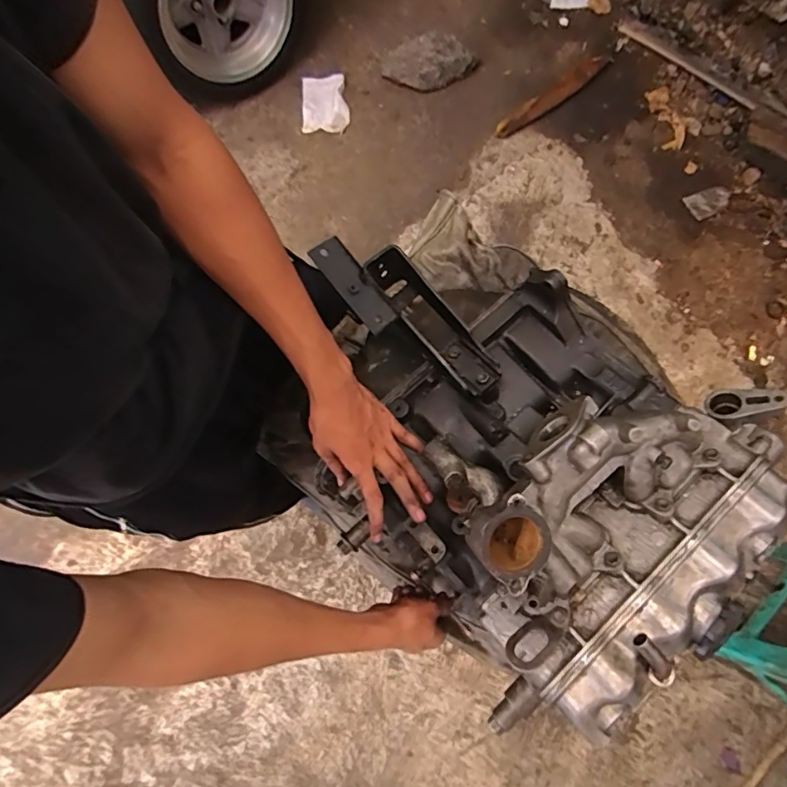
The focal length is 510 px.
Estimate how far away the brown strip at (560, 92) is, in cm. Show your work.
Edge pixels: (499, 138), (607, 55)
Real size ≈ 41.1 cm
Size in pixels = √((607 - 499)² + (138 - 55)²) = 136 px
Distance from the camera = focal length · real size / size in pixels = 510 · 41.1 / 136 = 154.1 cm
